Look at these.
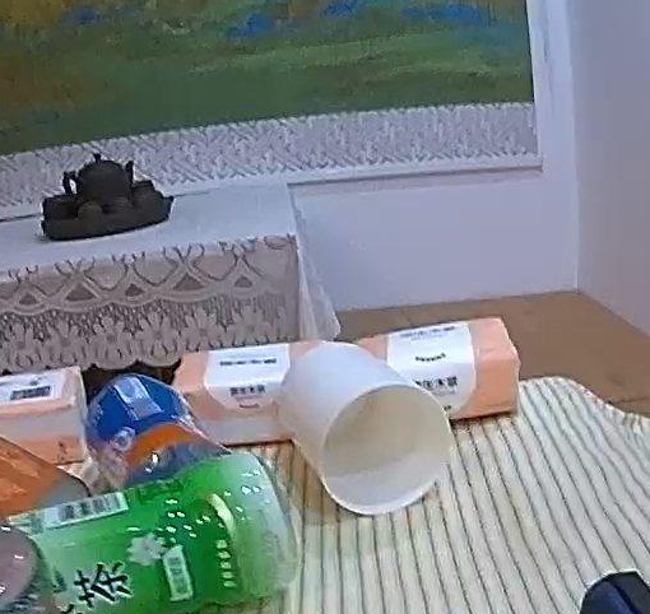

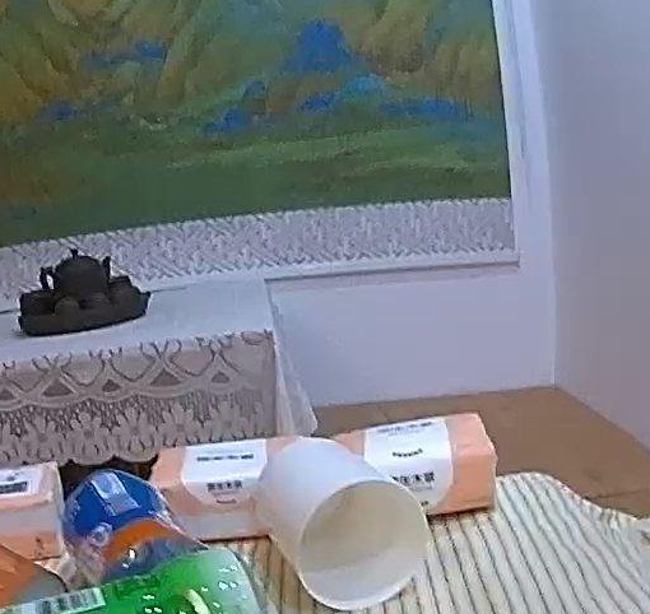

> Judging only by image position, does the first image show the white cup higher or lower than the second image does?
Higher.
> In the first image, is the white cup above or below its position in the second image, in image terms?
Above.
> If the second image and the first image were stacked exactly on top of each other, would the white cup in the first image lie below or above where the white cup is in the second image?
Above.
